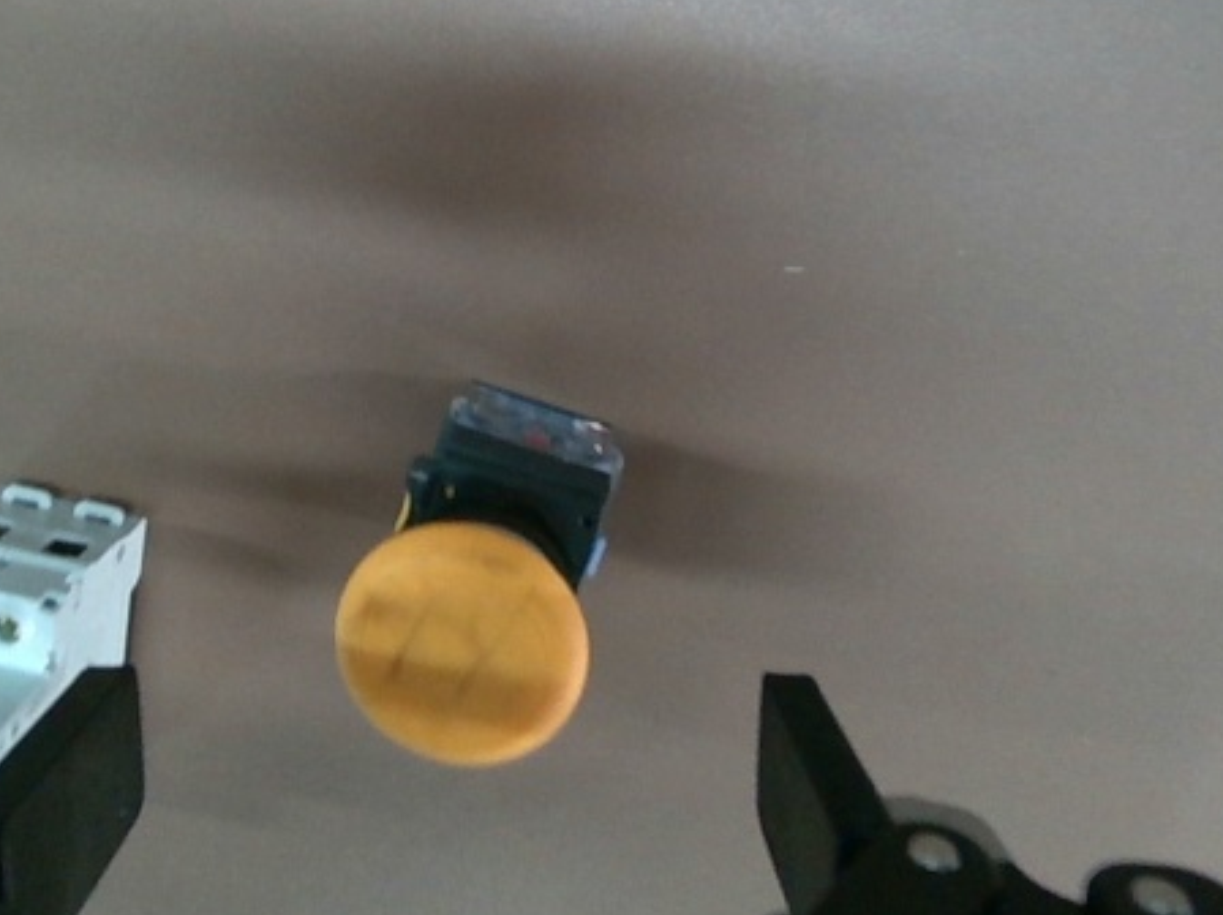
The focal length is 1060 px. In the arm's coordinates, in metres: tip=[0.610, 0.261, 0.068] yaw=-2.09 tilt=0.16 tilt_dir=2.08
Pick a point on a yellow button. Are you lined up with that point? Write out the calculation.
Yellow button: at (461, 649)
Going straight down, the gripper lands at: (460, 701)
Offset right in the picture ≈ 0.002 m
Offset up in the picture ≈ 0.013 m
Picture right, in the arm's axes = (cos(yaw), sin(yaw)) = (cos(-2.09), sin(-2.09)) = (-0.496, -0.868)
Picture up, in the arm's axes = (-sin(yaw), cos(yaw)) = (0.868, -0.496)
Move = offset right × picture right + offset up × picture up = 0.002 × (-0.496, -0.868) + 0.013 × (0.868, -0.496) = (0.010, -0.008) m
Goal = tip + move = (0.610, 0.261) + (0.010, -0.008) = (0.620, 0.253) m
Distance to move = √(0.010² + (-0.008)²) = 0.013 m
Lined up (within 0.02 m)? 0.013 < 0.02, so yes
